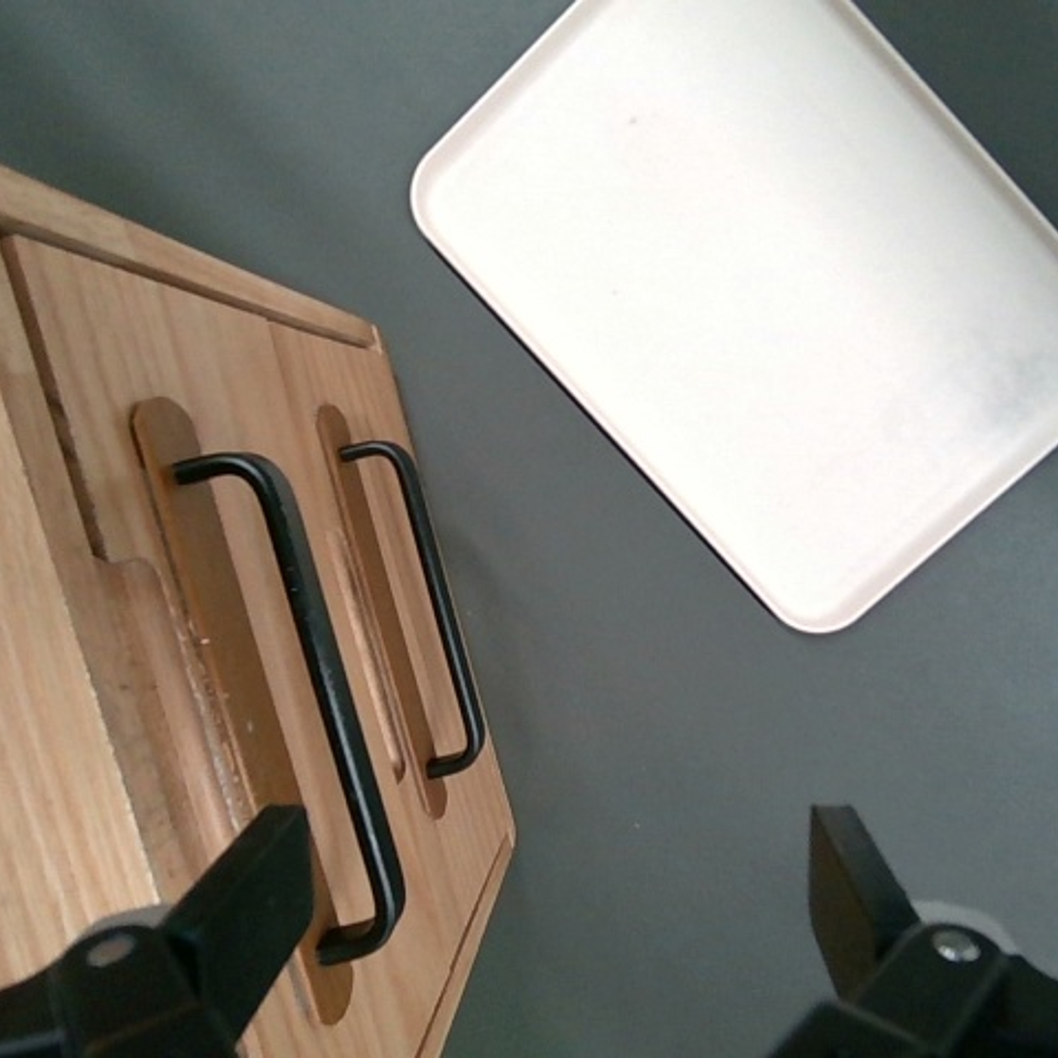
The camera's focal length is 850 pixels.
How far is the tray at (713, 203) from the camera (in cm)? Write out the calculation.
True span ~ 27.0 cm
Edges: (600, 423), (944, 108)
Apparent span = sqrt((944 - 600)**2 + (423 - 108)**2) = 466 px
Distance from the camera = focal length * true span / apparent span = 850 * 27.0 / 466 = 49.2 cm
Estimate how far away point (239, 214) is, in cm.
52.1
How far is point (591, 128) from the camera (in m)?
0.50
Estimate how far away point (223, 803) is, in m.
0.25
